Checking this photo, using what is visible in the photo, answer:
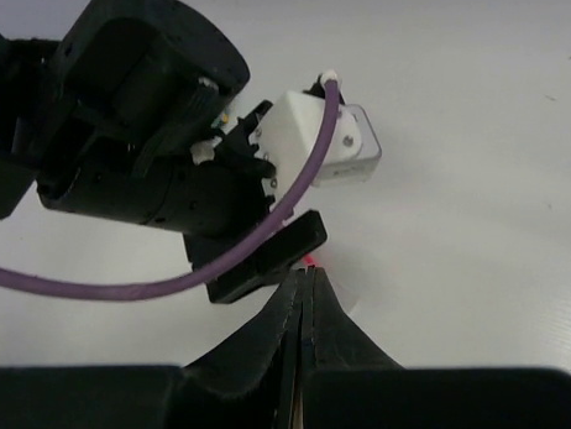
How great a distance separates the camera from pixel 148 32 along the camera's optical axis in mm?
201

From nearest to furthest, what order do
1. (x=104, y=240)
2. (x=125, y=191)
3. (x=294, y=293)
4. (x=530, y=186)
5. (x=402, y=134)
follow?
(x=294, y=293) < (x=125, y=191) < (x=530, y=186) < (x=402, y=134) < (x=104, y=240)

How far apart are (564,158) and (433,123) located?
118 mm

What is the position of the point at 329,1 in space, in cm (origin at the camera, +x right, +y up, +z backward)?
(5.5, 26.5, -60.6)

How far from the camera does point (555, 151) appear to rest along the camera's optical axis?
372mm

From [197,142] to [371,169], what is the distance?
103mm

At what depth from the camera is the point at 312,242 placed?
0.303 m

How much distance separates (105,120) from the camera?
215mm

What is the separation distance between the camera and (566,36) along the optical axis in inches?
16.67

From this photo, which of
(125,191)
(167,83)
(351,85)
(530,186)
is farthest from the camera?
(351,85)

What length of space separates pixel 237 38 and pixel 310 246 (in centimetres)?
43.3

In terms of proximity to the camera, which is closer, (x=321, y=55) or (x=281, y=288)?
(x=281, y=288)

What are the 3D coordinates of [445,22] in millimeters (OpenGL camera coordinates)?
(168, 201, -499)

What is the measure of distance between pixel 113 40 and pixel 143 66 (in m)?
0.015

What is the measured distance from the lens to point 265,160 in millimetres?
299

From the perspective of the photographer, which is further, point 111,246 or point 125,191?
point 111,246

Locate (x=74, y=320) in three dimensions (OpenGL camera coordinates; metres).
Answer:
(-0.213, -0.108, -0.512)

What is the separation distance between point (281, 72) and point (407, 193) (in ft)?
0.801

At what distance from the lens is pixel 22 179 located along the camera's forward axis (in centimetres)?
22.1

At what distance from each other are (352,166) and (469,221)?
14.8 centimetres

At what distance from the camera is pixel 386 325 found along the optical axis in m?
0.363

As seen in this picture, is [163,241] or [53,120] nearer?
[53,120]

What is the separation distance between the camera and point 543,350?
0.306 m
